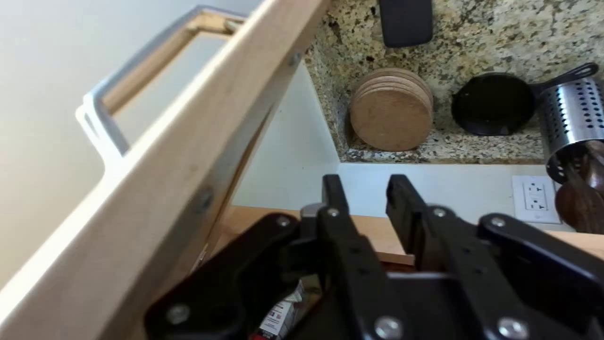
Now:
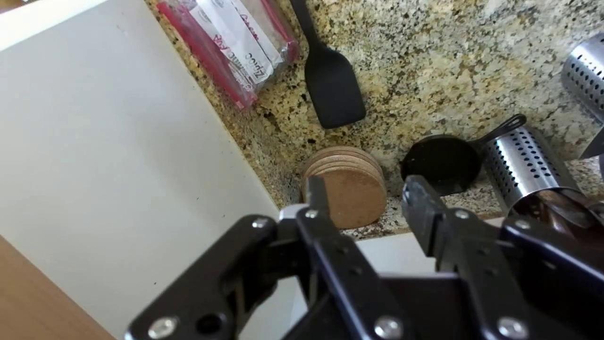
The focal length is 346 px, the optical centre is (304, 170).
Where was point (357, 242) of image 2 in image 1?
[393, 164]
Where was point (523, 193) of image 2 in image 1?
[570, 141]
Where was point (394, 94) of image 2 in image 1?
[466, 21]
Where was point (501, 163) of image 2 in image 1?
[557, 110]
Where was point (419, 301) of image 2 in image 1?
on the gripper
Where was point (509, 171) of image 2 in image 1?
[563, 118]
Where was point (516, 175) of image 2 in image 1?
[569, 123]
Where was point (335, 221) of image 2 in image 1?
[376, 142]
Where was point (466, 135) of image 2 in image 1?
[528, 78]
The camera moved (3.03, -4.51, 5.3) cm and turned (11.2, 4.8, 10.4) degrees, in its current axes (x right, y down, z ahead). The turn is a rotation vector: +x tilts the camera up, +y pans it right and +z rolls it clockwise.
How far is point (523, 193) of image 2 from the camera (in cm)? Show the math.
In image 1: (570, 141)
Lens distortion: small
Corrected for the turn = (570, 141) rotated by (-11.2, -4.8, -10.4) degrees = (522, 166)
Parallax in y = 166 - 193 = -27 px
Pixels from centre = 166 - 170 = -4 px
Depth = (focal length * move down - pixels from centre * move ahead) / parallax = (346 * (-4.51) - (-4) * 5.3) / (-27) = (-1560.46 - (-21.2)) / (-27) = -1539.26 / (-27) = 57.0 cm
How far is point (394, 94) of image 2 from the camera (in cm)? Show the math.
In image 1: (466, 21)
Lens distortion: small
Corrected for the turn = (466, 21) rotated by (-11.2, -4.8, -10.4) degrees = (402, 78)
Parallax in y = 78 - 94 = -16 px
Pixels from centre = 78 - 170 = -92 px
Depth = (focal length * move down - pixels from centre * move ahead) / parallax = (346 * (-4.51) - (-92) * 5.3) / (-16) = (-1560.46 - (-487.6)) / (-16) = -1072.86 / (-16) = 67.1 cm
